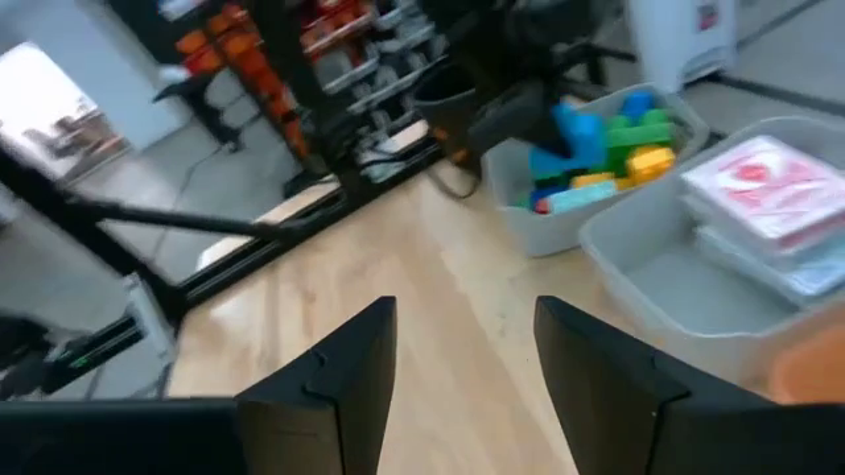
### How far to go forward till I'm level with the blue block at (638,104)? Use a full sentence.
Depth-wise, along the approach, the blue block at (638,104) lies in front of the fingers by 15 in.

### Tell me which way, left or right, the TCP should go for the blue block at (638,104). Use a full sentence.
Aligning the TCP with the blue block at (638,104) requires a shift to the right.

